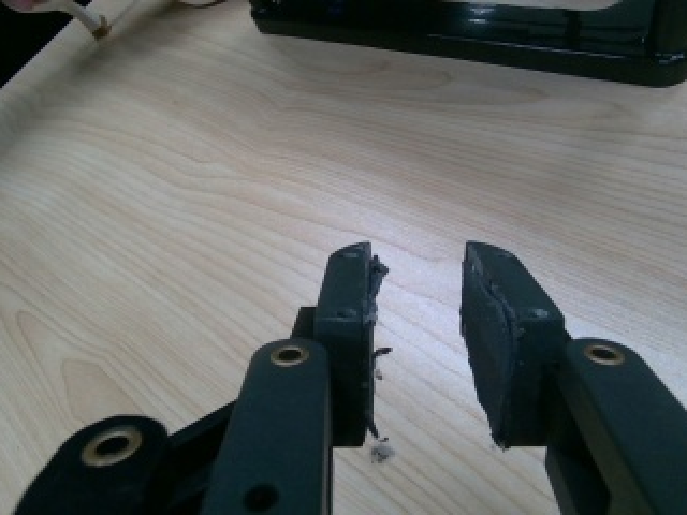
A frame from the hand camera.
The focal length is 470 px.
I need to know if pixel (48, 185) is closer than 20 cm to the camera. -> No.
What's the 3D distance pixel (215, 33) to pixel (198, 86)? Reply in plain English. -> The actual distance between pixel (215, 33) and pixel (198, 86) is close to 5.7 cm.
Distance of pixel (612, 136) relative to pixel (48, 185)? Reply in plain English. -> A straight line from pixel (48, 185) to pixel (612, 136) would be 35.1 cm long.
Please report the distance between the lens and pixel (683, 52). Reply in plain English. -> The depth at pixel (683, 52) is 17.5 cm.
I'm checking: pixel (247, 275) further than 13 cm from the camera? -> Yes.
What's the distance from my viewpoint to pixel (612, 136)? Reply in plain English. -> The depth of pixel (612, 136) is 18.3 cm.
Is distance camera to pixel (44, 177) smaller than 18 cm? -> No.
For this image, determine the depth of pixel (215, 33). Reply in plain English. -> Pixel (215, 33) appears at a camera distance of 35.2 cm.
